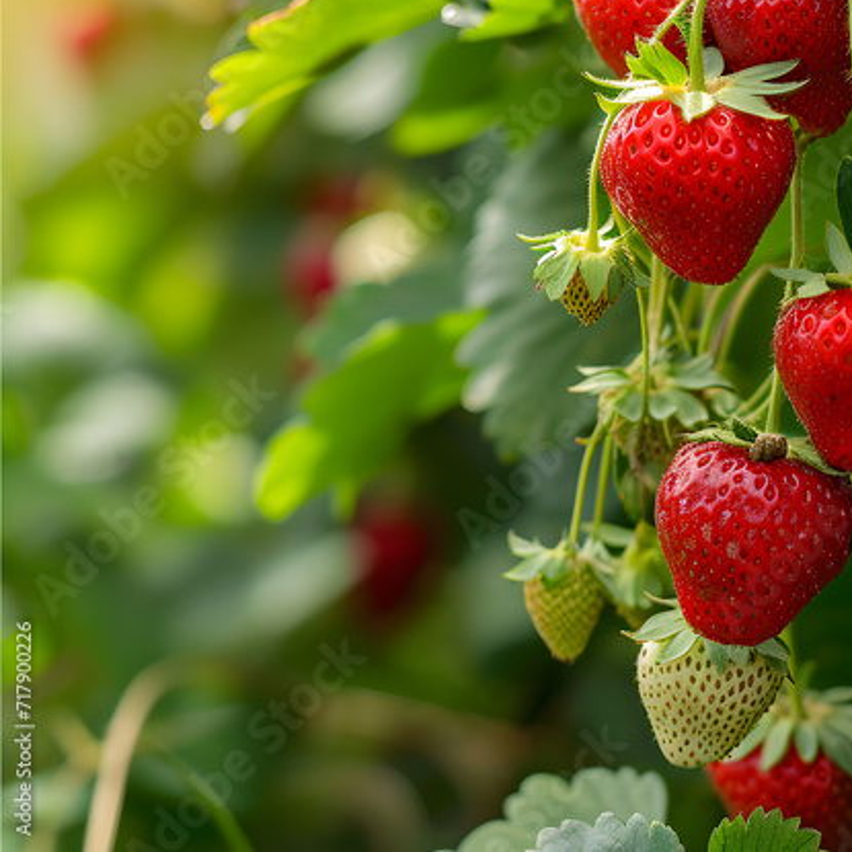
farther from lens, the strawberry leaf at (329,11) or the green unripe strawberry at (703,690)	the strawberry leaf
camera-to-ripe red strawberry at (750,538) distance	31.4 centimetres
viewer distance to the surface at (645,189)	31.3 centimetres
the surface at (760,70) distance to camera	31.3 centimetres
